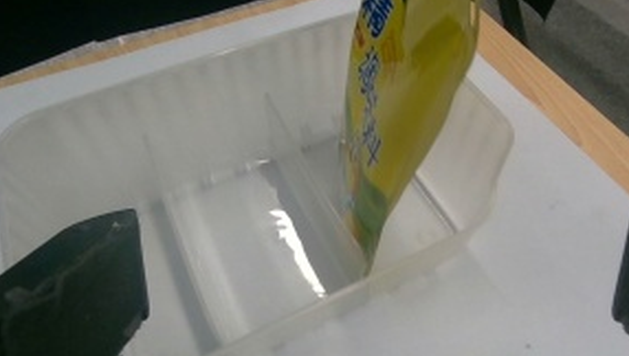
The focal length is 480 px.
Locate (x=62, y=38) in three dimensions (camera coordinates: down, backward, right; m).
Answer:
(-0.330, -1.173, -0.596)

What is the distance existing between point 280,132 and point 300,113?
0.87 inches

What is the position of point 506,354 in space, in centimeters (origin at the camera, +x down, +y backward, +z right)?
(9.8, -25.5, 10.7)

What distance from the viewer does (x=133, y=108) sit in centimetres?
27.4

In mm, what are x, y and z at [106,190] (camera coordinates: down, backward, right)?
(8, -300, -128)

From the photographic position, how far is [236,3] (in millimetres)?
1325

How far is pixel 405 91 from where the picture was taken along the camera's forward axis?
6.49 inches

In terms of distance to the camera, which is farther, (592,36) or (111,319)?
(592,36)

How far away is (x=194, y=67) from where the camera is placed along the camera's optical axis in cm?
27.4

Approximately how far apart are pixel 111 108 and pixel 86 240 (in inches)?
8.38

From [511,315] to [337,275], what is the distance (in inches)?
4.10

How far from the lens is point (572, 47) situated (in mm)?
1393

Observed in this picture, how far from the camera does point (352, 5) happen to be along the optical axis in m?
0.46

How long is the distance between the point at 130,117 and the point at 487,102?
0.20 meters

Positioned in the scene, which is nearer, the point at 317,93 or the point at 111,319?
the point at 111,319

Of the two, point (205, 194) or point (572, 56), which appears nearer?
point (205, 194)

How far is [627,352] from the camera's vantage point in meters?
0.25

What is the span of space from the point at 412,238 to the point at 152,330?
0.544 feet

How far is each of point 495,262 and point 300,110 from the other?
0.524 ft

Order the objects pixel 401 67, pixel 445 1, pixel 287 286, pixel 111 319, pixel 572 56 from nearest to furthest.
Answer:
1. pixel 111 319
2. pixel 445 1
3. pixel 401 67
4. pixel 287 286
5. pixel 572 56

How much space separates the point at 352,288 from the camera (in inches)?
9.01

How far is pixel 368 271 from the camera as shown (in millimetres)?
231

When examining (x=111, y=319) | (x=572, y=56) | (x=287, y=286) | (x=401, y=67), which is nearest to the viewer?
(x=111, y=319)
